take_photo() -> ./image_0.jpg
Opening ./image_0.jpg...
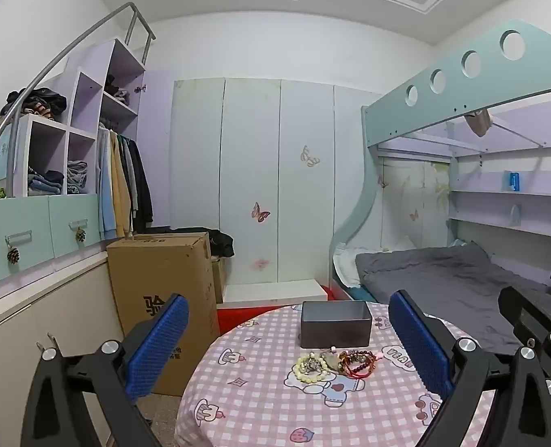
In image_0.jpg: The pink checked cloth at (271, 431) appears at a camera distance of 247 mm.
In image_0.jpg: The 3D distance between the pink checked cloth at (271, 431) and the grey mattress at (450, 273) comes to 1433 mm.
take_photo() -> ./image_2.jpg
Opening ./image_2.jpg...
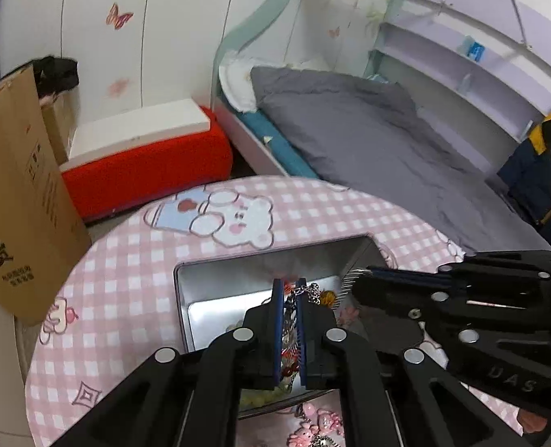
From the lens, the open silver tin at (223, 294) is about 184 mm away.
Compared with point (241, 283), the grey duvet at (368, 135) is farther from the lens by 709 mm.
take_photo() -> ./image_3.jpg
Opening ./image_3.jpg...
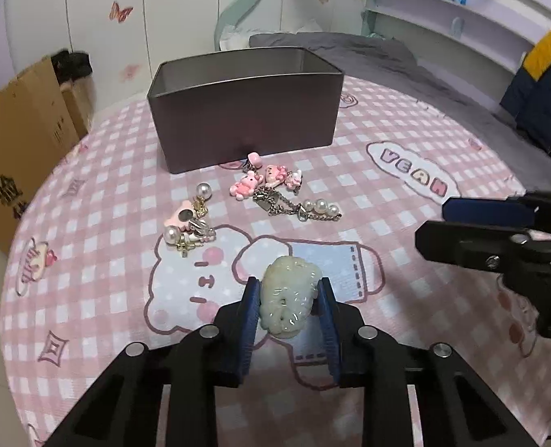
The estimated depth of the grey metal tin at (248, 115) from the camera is 162 mm.
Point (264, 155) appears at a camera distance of 194 mm.
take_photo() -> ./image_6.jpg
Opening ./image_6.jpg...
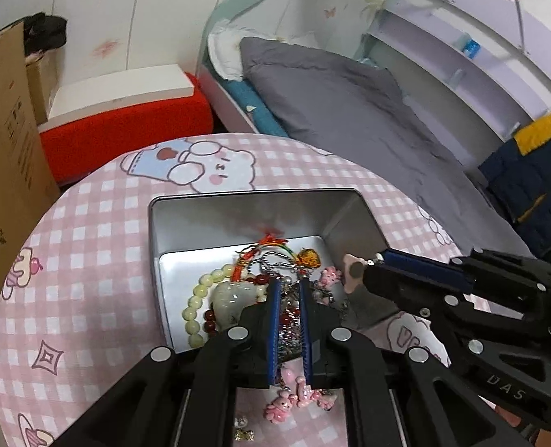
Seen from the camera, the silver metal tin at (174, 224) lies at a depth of 143 mm.
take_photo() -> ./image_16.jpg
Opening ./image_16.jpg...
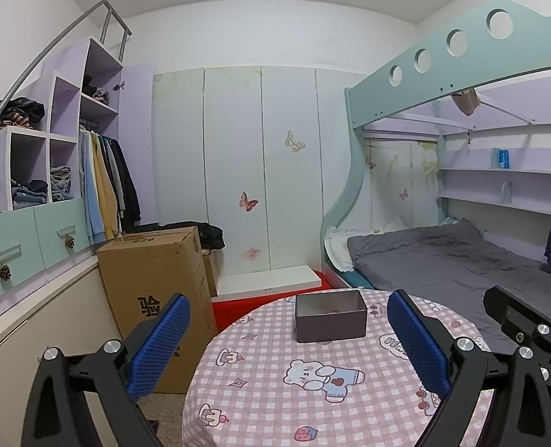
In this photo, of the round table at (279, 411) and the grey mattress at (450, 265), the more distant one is the grey mattress.
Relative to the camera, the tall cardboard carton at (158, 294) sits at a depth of 934 mm.
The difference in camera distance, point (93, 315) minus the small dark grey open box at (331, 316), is 348 mm.
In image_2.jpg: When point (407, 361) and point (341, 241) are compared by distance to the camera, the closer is point (407, 361).
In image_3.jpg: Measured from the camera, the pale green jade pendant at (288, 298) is 115 mm away.
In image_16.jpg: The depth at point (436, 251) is 1291 mm.
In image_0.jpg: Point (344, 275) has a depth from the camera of 1537 mm.
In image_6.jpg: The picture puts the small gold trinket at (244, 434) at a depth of 116 mm.
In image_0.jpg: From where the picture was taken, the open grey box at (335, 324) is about 442 mm away.
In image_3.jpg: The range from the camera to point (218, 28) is 1011 mm.
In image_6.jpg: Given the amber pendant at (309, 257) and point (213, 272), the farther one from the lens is the amber pendant at (309, 257).
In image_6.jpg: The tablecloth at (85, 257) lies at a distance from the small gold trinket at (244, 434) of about 164 mm.
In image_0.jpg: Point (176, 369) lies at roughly 991 mm from the camera.
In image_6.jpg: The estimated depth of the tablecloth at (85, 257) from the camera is 146 mm.
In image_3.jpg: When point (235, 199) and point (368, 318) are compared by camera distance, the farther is point (235, 199).
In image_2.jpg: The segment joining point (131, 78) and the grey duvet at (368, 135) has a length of 1081 mm.
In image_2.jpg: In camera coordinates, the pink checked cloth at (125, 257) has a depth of 199 mm.
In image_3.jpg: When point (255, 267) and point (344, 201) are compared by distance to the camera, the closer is point (255, 267).
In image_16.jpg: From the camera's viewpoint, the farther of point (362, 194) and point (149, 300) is point (362, 194).
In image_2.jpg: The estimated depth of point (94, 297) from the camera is 167 mm.
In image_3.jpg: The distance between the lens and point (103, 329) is 105 mm.
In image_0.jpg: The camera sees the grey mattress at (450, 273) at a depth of 1218 mm.
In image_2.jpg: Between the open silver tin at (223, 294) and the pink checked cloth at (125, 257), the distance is 101 mm.
